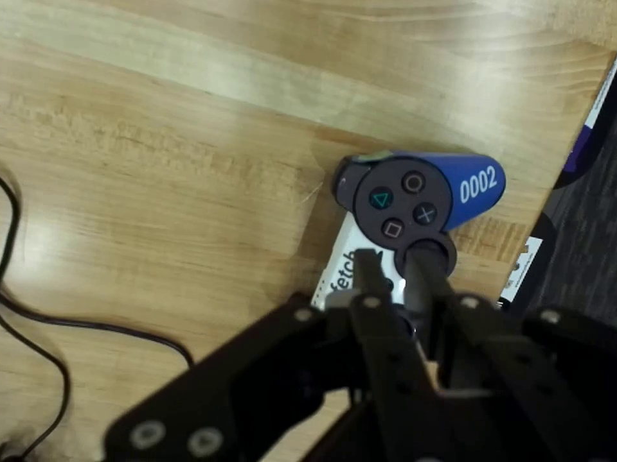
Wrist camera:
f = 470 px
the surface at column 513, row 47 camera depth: 24.8 cm
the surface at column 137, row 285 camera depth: 27.9 cm
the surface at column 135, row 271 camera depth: 27.6 cm
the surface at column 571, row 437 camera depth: 7.3 cm
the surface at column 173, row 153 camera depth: 25.3 cm
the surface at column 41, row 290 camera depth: 27.5 cm
